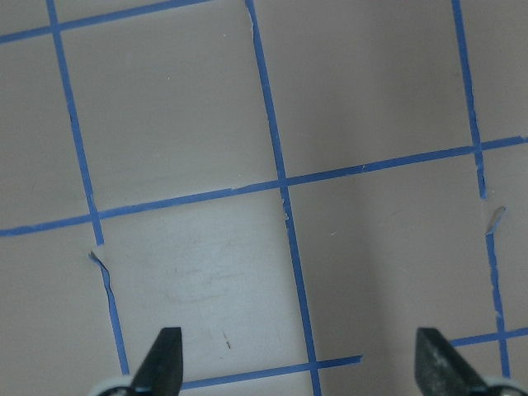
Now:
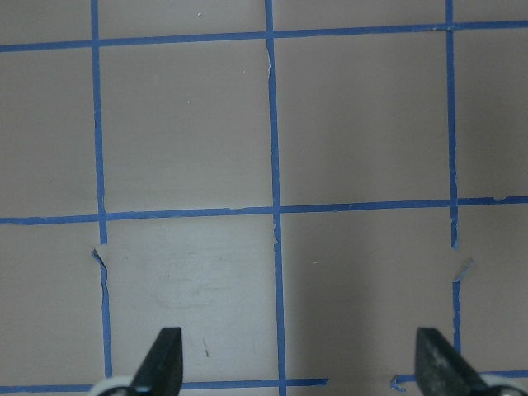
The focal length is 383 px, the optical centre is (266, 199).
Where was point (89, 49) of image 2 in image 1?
[50, 35]
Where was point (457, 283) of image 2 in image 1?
[491, 235]
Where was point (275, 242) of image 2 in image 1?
[286, 217]
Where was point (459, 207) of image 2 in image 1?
[483, 152]
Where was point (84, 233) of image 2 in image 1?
[78, 235]
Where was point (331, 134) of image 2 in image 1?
[331, 90]
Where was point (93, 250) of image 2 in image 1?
[90, 252]
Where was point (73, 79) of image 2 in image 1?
[38, 70]
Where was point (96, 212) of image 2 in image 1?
[87, 212]
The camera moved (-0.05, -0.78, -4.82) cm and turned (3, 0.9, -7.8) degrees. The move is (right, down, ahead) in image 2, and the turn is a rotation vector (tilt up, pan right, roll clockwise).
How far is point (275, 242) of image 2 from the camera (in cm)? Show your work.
Same point in image 1: (286, 217)
Lens distortion: small
With the camera's turn undone = (286, 217) rotated by (-3, -0.9, 7.8) degrees = (276, 239)
Disparity in y = 239 - 242 = -3 px, too small to triangulate
Estimated depth: about 52.4 cm
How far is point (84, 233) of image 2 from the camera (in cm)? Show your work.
Same point in image 1: (78, 235)
Lens distortion: small
With the camera's turn undone = (78, 235) rotated by (-3, -0.9, 7.8) degrees = (65, 229)
Disparity in x = 65 - 84 = -19 px
Pixels from centre = 65 - 266 = -201 px
Depth = (focal length * move right - pixels from centre * move ahead) / disparity = (383 * (-0.05) - (-201) * (-4.82)) / (-19) = (-19.15 - 968.82) / (-19) = -987.97 / (-19) = 52.0 cm
